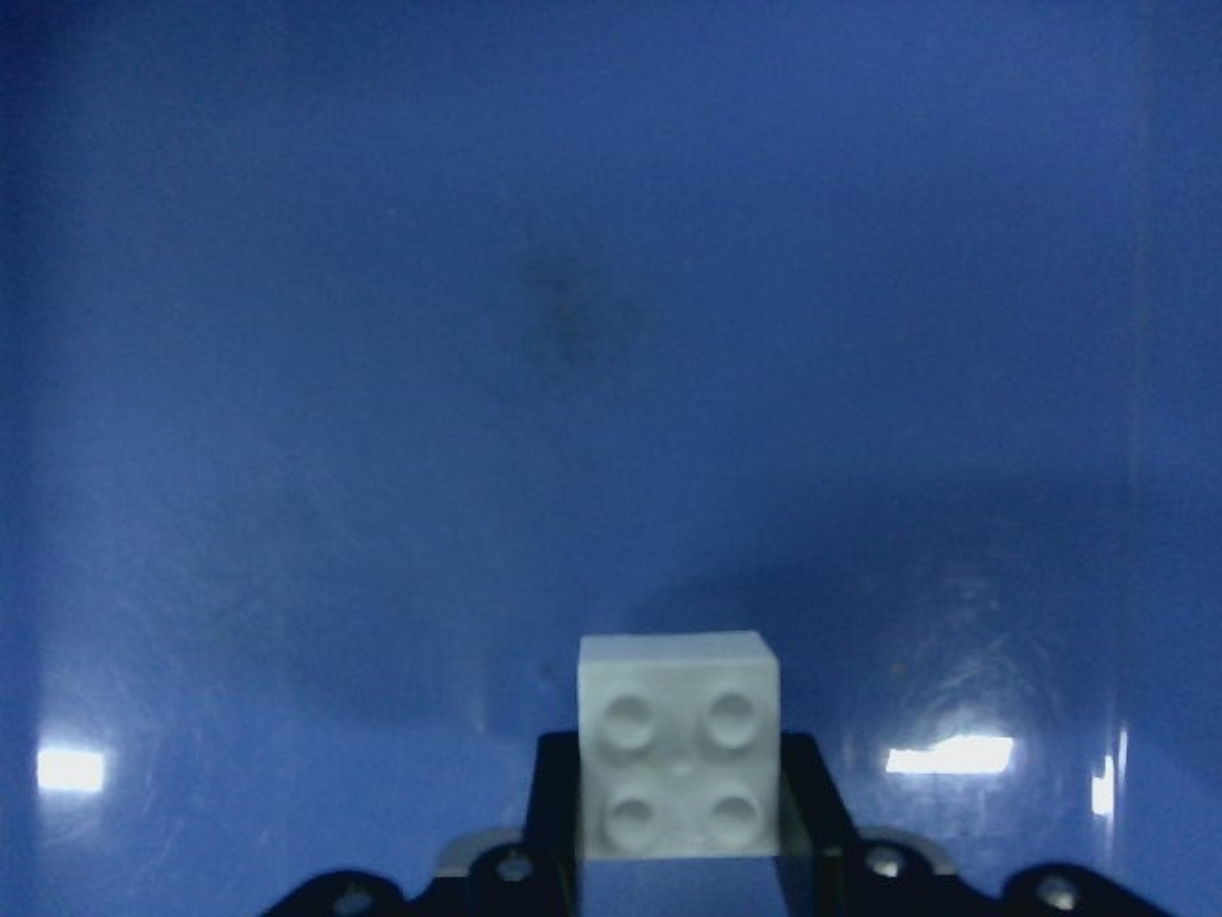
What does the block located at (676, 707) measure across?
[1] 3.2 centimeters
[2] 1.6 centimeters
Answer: 1
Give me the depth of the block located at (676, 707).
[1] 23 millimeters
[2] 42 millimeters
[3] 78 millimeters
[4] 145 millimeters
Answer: 4
